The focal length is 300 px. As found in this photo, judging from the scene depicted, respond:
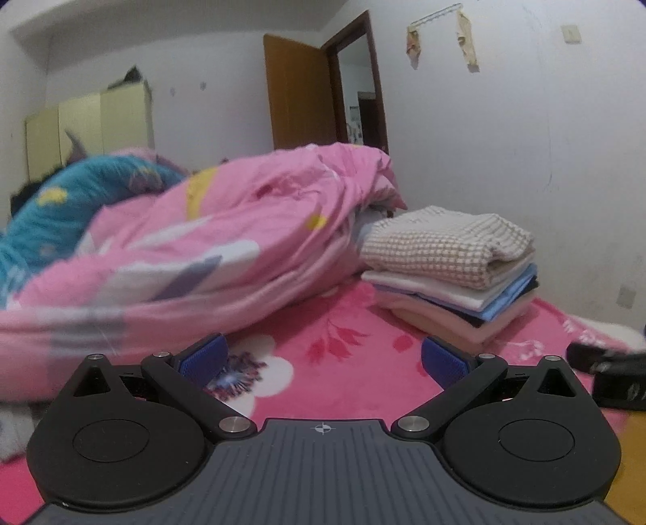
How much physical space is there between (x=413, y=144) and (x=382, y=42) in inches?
29.85

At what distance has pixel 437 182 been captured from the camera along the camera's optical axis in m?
1.568

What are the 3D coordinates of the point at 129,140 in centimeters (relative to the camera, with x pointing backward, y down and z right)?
(-155.2, -85.5, -127.7)

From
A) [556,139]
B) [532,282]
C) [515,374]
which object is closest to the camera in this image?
[515,374]

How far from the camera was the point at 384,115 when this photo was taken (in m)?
1.781

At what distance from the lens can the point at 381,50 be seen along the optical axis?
5.158 feet

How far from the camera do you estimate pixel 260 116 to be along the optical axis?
7.156ft

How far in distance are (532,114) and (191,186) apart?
128.1 cm

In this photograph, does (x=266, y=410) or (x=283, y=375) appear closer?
(x=266, y=410)

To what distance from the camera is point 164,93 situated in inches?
72.31

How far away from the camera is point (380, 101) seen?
1.769 m

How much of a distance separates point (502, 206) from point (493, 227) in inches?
37.81

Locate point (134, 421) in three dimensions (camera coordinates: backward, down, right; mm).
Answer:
(-55, 36, -45)

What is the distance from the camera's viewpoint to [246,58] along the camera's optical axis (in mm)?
1988

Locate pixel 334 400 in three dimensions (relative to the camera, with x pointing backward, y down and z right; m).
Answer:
(-0.421, 0.189, 0.013)

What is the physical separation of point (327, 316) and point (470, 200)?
114.4 centimetres

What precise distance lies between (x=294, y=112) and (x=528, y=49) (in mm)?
1653

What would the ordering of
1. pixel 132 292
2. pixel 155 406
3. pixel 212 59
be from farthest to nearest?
pixel 212 59 > pixel 132 292 > pixel 155 406

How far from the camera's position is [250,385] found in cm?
46.8

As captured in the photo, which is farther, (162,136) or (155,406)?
(162,136)

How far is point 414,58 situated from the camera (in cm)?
136.8

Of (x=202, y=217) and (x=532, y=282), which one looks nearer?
(x=532, y=282)

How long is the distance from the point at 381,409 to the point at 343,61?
9.058ft
